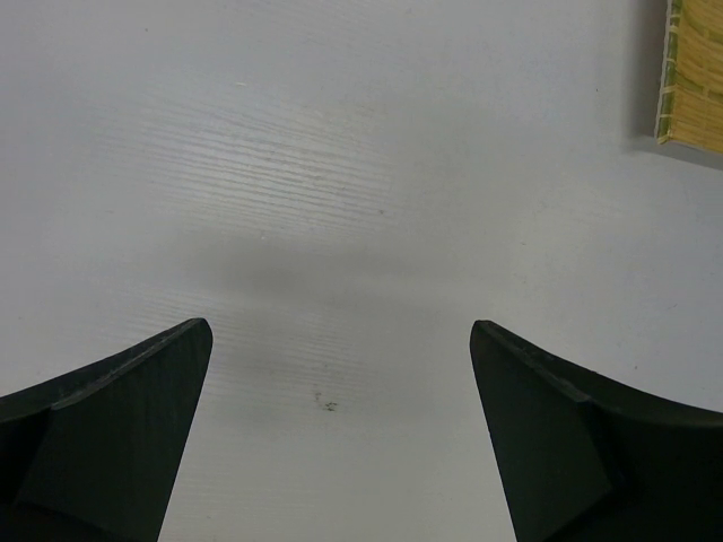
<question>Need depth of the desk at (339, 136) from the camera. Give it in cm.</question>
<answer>approximately 26.6cm</answer>
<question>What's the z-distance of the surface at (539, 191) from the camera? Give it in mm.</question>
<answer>approximately 295mm</answer>
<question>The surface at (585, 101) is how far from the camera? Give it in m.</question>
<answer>approximately 0.294m</answer>
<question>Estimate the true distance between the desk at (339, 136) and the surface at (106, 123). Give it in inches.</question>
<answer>approximately 5.1in</answer>
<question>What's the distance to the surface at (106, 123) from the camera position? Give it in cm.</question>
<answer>approximately 24.1cm</answer>
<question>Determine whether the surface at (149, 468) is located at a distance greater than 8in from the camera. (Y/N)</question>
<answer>N</answer>
